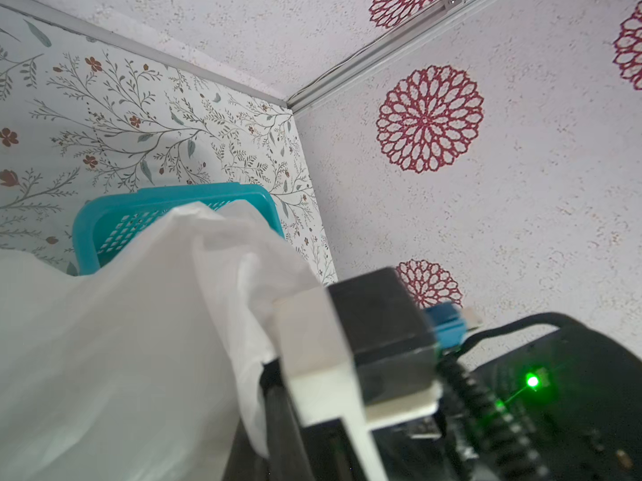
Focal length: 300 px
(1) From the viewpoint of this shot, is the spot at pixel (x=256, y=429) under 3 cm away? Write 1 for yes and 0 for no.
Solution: 0
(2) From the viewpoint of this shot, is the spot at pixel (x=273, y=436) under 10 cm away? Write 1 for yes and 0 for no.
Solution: 1
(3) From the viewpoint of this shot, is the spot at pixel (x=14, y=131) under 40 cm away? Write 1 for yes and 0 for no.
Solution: 1
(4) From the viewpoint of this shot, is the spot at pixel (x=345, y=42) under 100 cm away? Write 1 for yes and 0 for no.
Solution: 1
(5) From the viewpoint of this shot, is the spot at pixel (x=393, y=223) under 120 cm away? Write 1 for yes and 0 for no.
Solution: 1
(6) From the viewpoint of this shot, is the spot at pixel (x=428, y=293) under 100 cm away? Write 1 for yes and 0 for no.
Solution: 1
